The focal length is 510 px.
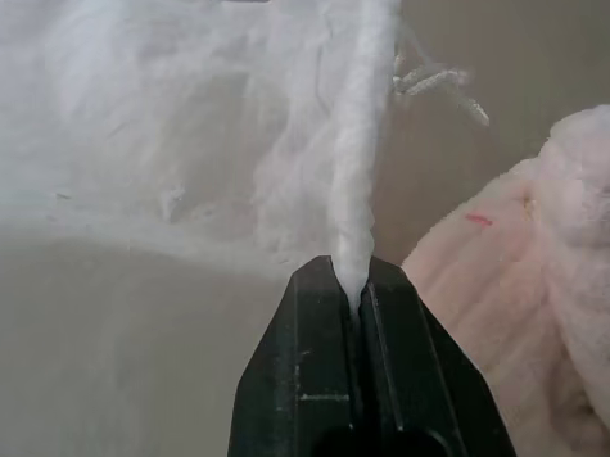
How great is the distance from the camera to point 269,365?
6.4cm

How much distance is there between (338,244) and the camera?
8.5 centimetres

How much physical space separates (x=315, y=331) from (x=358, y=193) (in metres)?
0.037

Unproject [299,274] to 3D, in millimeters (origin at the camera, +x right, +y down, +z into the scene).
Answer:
(-1, 7, 82)

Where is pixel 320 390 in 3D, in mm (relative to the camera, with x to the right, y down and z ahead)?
(2, 20, 60)

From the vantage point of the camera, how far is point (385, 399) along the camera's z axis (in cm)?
6.1

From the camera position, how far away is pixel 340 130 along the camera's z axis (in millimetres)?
97

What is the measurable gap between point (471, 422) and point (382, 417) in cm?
1.0

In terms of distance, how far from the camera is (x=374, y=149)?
105 mm

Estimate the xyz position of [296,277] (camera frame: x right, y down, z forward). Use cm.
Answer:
(-0.1, 0.8, 8.0)

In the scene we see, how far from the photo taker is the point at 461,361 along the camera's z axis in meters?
0.065

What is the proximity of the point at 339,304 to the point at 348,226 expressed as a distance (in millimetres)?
17

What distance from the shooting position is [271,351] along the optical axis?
0.067 meters

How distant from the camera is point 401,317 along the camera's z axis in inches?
2.72

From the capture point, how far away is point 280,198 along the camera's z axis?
127mm
